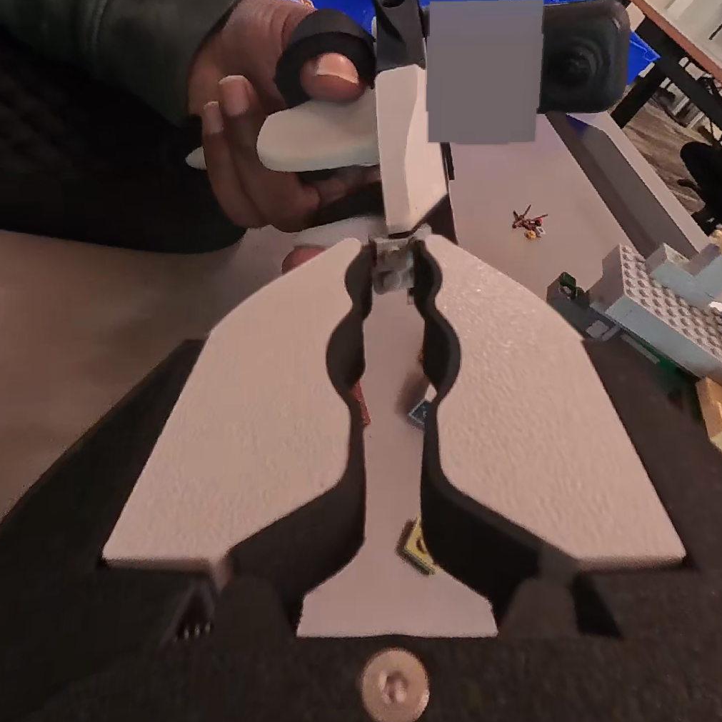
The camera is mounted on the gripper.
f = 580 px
[INFO] measured depth of point column 141, row 42: 0.25 meters
[INFO] point column 660, row 168 distance from viewpoint: 3.36 meters
[INFO] point column 141, row 42 distance from point column 660, row 168: 3.84 meters
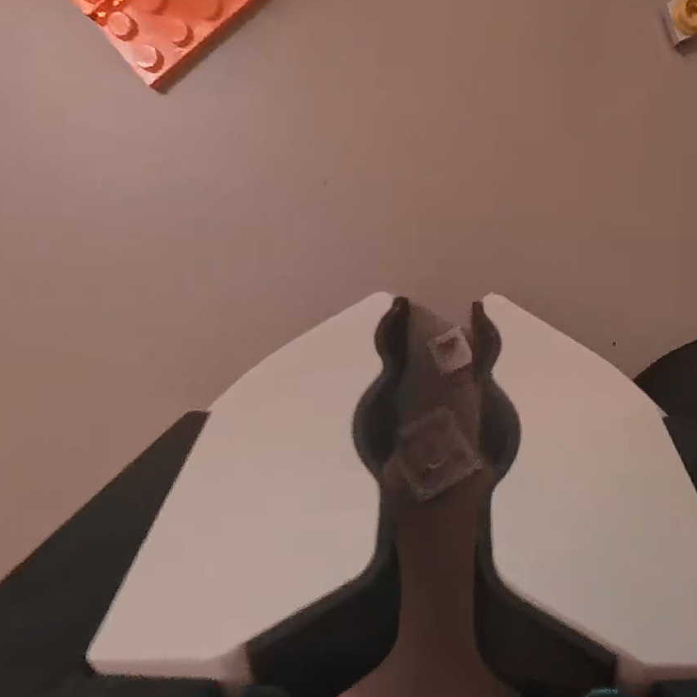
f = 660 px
[INFO] measured depth of point column 676, row 36: 0.13 meters
[INFO] point column 426, row 327 distance from viewpoint: 0.15 meters
[INFO] point column 249, row 542 distance from point column 676, row 36: 0.13 meters
